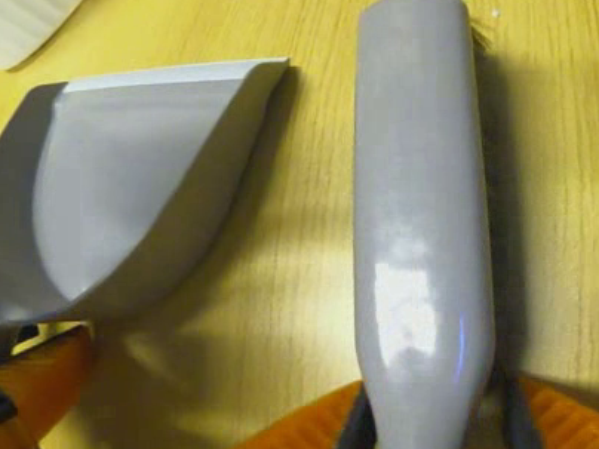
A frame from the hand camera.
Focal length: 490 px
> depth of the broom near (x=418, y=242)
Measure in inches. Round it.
4 inches
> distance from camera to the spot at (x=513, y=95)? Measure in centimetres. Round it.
15 centimetres
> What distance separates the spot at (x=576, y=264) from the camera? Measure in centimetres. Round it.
13 centimetres
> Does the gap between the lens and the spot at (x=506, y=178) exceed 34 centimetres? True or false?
false
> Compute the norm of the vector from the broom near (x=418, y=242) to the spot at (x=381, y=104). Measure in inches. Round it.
2 inches
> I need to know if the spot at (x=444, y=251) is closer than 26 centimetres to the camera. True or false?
true
